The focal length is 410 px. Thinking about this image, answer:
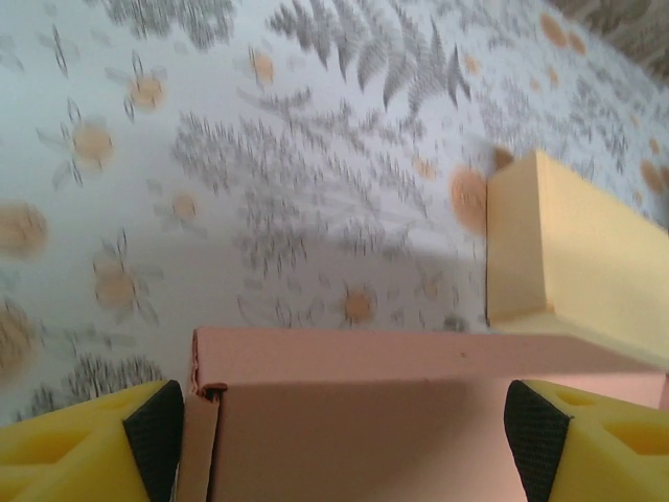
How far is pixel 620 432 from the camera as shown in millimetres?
70

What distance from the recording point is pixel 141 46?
0.599 feet

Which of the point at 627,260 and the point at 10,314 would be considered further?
the point at 627,260

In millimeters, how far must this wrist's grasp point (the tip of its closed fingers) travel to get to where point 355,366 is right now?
10

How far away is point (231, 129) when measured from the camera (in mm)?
193

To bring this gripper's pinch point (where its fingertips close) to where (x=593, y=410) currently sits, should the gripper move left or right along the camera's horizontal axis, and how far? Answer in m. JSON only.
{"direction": "right", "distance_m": 0.044}

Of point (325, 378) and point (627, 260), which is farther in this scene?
point (627, 260)

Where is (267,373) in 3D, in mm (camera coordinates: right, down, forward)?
(-16, 27, 89)

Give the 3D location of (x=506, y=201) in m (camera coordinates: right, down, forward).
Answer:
(0.105, -0.031, 0.253)

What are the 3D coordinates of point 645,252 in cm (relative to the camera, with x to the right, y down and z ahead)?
(20.7, 0.1, 27.1)

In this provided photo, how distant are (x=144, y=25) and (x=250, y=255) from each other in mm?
118

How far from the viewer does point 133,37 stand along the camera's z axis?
7.17 inches

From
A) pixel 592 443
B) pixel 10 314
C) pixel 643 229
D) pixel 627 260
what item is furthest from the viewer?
pixel 643 229

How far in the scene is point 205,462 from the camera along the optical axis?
0.270 ft

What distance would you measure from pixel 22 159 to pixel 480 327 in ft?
0.749

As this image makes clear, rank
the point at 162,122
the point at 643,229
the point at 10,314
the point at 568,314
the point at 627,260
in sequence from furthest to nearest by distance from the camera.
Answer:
the point at 643,229 > the point at 627,260 > the point at 568,314 > the point at 162,122 > the point at 10,314

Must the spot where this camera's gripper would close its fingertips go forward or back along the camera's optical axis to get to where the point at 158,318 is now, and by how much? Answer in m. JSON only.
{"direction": "forward", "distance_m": 0.059}

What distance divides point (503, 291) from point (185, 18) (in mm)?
221

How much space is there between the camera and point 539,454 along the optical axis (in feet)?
0.261

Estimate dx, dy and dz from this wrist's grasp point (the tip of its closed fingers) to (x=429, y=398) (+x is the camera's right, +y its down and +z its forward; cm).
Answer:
(2.1, 0.2, 0.7)

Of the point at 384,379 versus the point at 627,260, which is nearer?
the point at 384,379

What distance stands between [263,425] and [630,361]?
0.440ft

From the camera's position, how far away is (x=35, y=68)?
15.8cm

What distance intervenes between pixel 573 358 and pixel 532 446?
0.223ft

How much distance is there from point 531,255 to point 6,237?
0.769 ft

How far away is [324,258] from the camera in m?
0.196

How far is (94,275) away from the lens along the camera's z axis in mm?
147
